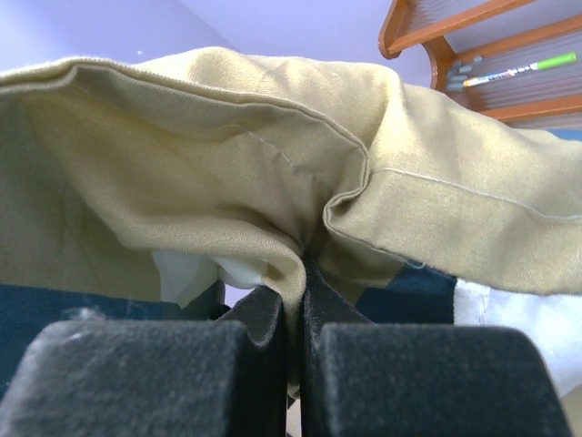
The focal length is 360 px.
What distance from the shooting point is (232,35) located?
2.383 feet

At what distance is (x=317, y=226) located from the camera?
0.136m

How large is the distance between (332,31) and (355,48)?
5.2cm

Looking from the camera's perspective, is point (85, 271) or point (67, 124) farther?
point (85, 271)

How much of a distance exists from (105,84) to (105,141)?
0.70 inches

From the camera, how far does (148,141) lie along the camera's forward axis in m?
0.106

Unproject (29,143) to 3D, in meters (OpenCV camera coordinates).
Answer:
(-0.075, -0.022, 0.098)

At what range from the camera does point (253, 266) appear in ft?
0.368

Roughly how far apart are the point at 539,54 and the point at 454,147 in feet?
1.576

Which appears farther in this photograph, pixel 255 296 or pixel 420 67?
pixel 420 67

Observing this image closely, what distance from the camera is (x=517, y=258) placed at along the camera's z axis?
0.127 m

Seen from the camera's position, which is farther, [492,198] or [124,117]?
[492,198]

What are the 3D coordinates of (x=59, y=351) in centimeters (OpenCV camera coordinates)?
(-2.2, 1.2, 3.3)

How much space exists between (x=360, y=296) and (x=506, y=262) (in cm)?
5.4

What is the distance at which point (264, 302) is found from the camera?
93mm

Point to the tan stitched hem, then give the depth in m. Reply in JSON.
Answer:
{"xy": [364, 173], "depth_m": 0.125}

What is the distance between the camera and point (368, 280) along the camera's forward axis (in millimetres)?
140

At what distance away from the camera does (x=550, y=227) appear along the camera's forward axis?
128mm
